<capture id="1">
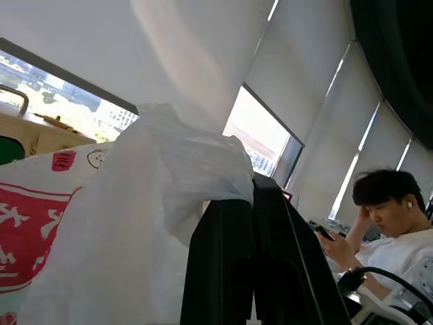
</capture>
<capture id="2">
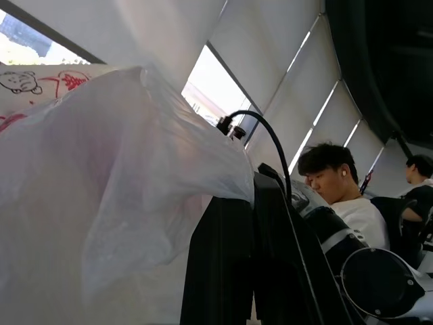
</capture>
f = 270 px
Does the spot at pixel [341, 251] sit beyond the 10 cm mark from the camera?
Yes
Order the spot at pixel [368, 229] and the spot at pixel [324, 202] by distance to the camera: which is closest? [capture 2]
spot at pixel [324, 202]
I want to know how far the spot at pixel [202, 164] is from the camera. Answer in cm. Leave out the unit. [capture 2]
8.5
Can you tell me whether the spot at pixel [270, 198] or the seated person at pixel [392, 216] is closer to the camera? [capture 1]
spot at pixel [270, 198]
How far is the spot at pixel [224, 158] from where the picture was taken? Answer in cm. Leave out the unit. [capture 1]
8.4
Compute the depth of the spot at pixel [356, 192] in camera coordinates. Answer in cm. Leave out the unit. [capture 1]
97.8
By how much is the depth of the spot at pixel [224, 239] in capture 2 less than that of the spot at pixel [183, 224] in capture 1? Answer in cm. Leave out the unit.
2.9
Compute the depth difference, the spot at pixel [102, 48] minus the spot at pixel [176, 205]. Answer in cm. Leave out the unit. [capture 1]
91.3
